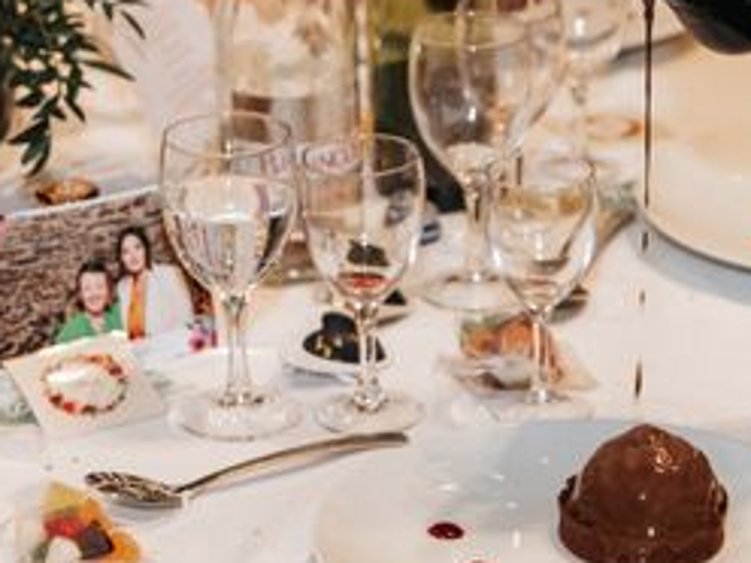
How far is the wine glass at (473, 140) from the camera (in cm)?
188.4
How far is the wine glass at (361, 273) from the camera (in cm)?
164.4
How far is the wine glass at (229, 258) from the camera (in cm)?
161.9
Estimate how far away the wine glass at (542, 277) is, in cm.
167.5
